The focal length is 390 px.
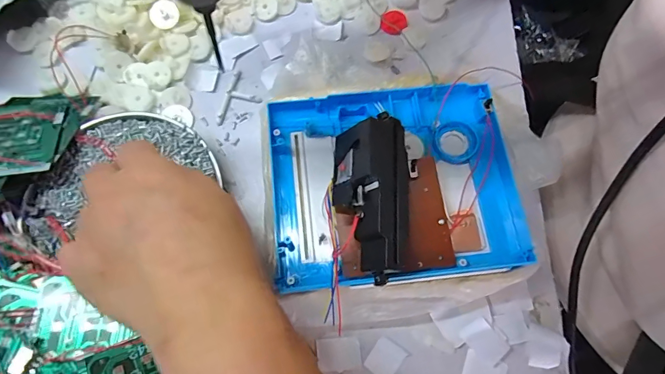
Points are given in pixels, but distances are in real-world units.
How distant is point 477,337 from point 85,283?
0.240 meters

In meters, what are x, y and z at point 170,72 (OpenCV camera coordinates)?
(-0.136, -0.095, 0.323)

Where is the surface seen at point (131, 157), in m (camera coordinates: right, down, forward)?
(-0.106, -0.015, 0.204)

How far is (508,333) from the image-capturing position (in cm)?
27.0

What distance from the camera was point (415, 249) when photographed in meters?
0.250

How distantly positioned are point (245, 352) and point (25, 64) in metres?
0.338

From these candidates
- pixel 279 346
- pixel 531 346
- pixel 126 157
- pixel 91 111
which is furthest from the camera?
pixel 91 111

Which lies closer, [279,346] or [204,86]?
[279,346]

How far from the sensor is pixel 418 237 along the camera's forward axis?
0.252 metres

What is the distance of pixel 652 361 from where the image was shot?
0.283 metres

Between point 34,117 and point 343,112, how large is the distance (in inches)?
8.90

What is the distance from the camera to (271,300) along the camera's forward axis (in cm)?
17.4

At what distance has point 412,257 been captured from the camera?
24.8 cm

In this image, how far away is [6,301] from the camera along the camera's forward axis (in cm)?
22.0

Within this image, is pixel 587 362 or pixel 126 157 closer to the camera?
pixel 126 157

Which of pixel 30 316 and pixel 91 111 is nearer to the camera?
pixel 30 316

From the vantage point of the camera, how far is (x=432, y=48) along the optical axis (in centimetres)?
34.3

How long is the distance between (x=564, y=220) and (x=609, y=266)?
55 mm

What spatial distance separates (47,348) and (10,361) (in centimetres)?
1.7

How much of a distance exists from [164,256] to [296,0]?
27.2 cm

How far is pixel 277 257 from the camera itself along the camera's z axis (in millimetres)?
251

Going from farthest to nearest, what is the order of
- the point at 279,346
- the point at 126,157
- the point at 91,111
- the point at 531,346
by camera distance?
the point at 91,111 → the point at 531,346 → the point at 126,157 → the point at 279,346

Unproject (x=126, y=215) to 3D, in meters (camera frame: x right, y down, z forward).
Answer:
(-0.099, 0.013, 0.185)
